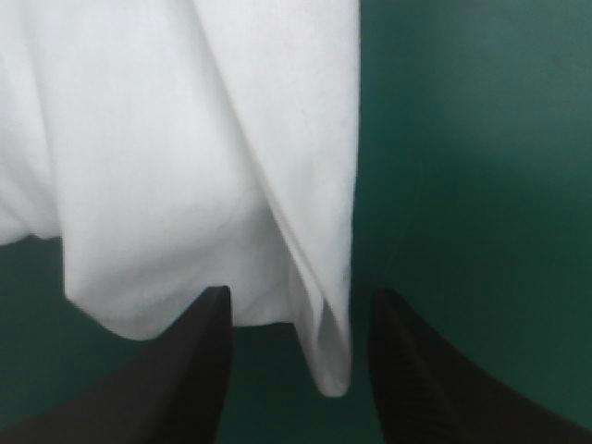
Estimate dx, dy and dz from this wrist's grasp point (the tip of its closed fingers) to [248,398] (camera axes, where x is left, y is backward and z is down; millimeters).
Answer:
(17, -33, 35)

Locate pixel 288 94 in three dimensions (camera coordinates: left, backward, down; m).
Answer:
(0.001, -0.090, -0.021)

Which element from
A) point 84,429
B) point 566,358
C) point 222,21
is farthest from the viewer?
point 566,358

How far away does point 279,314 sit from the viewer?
0.431 feet

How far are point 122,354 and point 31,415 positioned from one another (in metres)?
0.06

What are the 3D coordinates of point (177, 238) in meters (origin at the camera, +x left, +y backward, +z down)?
(0.027, -0.106, 0.009)

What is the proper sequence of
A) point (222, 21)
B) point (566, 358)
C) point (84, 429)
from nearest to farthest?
point (84, 429) → point (222, 21) → point (566, 358)

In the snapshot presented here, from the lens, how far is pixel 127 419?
0.06 meters

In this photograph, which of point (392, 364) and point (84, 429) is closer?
point (84, 429)

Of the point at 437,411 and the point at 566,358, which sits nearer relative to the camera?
the point at 437,411

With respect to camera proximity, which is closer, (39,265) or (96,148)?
(96,148)

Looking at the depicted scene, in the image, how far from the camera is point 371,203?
0.12 metres

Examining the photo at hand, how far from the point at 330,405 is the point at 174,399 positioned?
92mm

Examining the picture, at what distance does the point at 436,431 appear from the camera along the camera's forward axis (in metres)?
0.07

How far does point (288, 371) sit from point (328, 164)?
0.270 ft

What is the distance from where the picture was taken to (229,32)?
86 mm

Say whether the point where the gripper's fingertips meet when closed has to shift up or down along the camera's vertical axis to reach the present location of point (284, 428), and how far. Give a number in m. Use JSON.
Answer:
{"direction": "down", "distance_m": 0.046}

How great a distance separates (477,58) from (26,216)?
0.370 ft

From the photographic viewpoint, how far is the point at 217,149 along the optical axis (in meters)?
0.10

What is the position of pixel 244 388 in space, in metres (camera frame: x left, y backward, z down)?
(0.017, -0.153, 0.063)

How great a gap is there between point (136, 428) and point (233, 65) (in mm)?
62

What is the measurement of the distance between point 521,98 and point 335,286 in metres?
0.06

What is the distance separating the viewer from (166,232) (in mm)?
105

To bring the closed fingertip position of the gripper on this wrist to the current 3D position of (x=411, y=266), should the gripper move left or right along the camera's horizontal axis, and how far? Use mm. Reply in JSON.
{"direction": "right", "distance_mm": 31}

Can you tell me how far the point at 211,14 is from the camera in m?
0.09

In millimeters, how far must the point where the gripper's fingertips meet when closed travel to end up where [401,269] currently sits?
32

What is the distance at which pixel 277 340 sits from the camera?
0.471 feet
